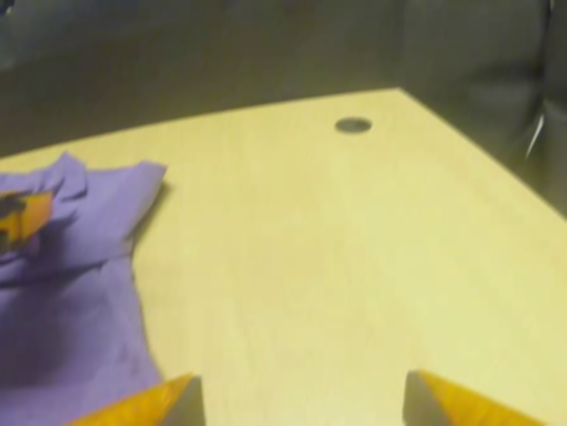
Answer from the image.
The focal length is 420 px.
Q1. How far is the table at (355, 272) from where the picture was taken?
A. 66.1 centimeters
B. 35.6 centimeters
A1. B

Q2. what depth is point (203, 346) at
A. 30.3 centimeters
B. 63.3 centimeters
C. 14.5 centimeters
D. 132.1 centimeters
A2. A

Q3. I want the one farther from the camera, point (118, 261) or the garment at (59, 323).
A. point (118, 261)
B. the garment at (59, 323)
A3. A

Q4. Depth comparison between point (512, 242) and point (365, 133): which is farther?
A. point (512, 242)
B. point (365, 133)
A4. B

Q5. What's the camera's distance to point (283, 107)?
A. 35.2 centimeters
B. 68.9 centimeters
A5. B

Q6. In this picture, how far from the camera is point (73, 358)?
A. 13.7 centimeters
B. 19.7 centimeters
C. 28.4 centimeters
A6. C

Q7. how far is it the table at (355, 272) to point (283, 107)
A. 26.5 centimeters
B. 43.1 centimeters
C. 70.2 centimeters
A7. B

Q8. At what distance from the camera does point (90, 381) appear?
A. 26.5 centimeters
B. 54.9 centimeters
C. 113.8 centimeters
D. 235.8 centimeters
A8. A

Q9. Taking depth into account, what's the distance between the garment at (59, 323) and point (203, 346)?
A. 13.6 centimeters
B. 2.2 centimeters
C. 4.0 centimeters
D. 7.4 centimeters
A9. A

